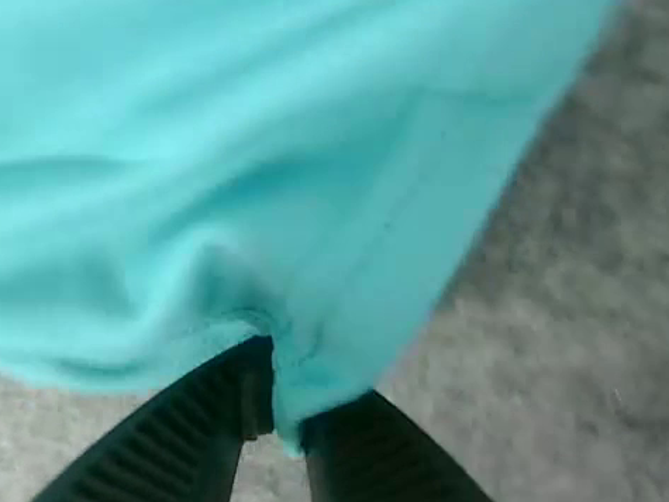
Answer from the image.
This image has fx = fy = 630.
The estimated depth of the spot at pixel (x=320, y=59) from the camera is 10.1 centimeters.
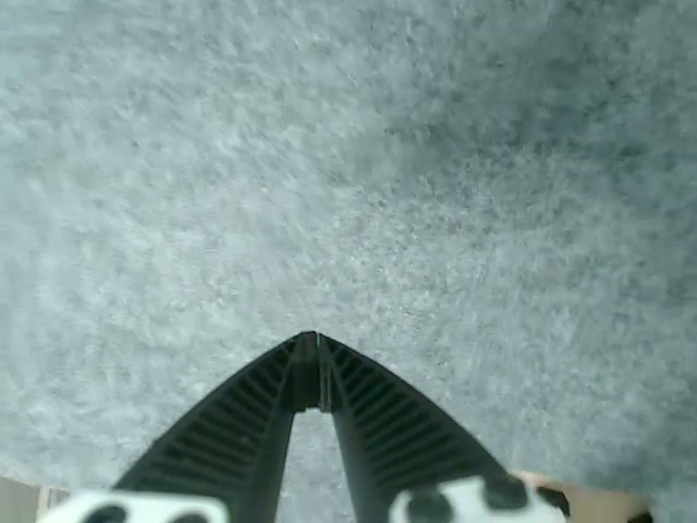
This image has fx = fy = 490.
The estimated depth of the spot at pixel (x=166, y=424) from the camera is 24.0 centimeters.
